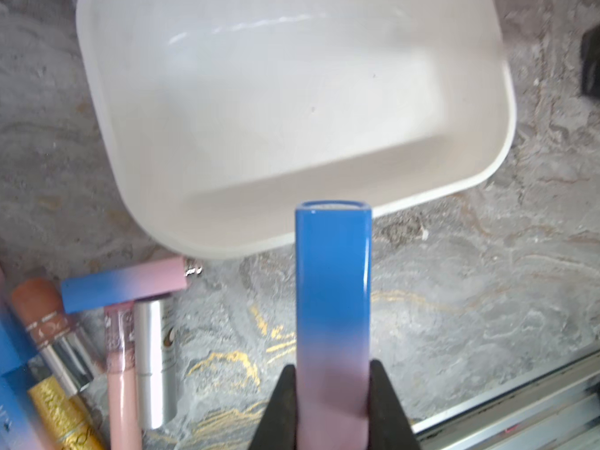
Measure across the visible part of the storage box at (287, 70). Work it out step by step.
Real size ≈ 24.3 cm
Opposite edges: (96, 117), (498, 20)
Size in the image = √((498 − 96)² + (117 − 20)²) = 414 px
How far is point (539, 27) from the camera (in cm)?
29.0
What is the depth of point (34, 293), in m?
0.178
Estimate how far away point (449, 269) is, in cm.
25.8
